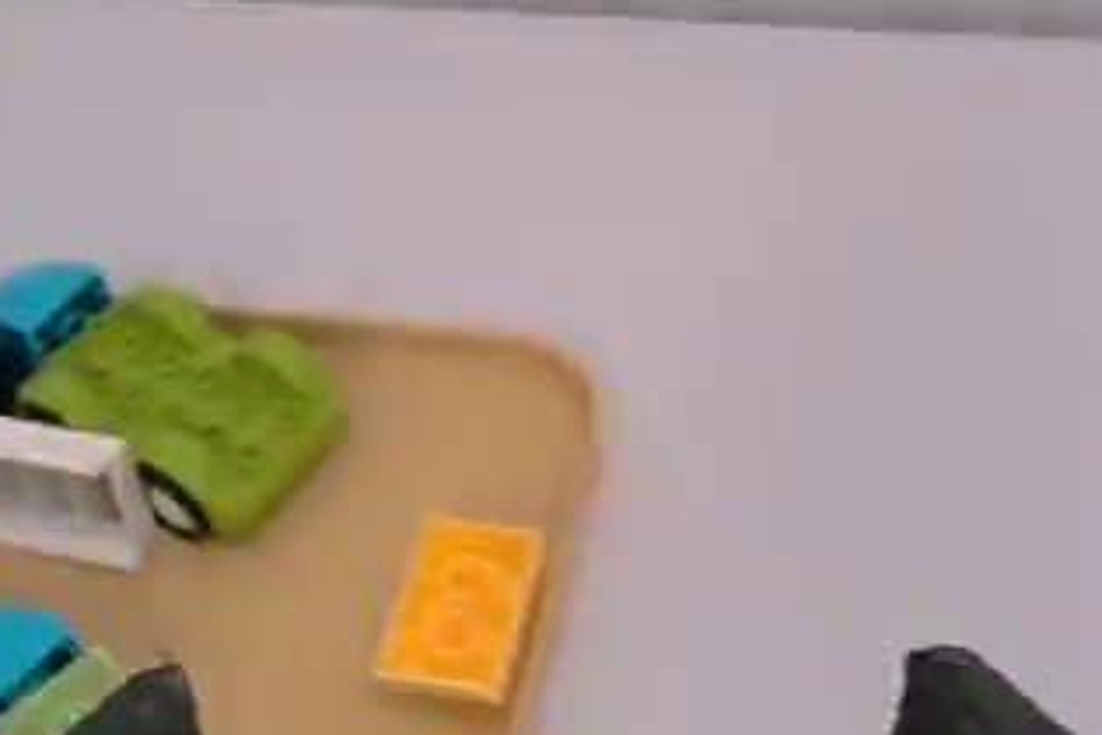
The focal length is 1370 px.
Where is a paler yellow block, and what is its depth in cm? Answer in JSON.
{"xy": [474, 572], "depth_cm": 35.8}
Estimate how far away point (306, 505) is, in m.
0.401
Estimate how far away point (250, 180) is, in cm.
51.7
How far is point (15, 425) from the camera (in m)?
0.383
